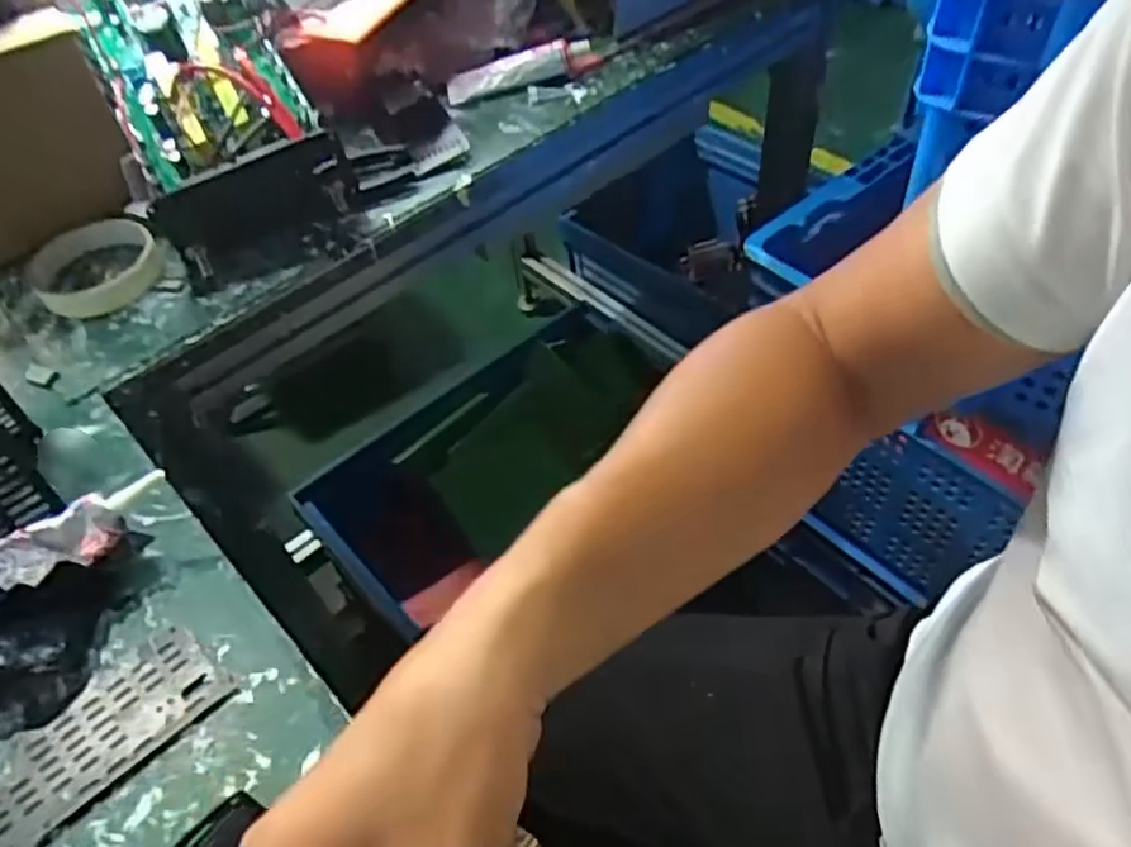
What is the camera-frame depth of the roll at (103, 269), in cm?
57.5
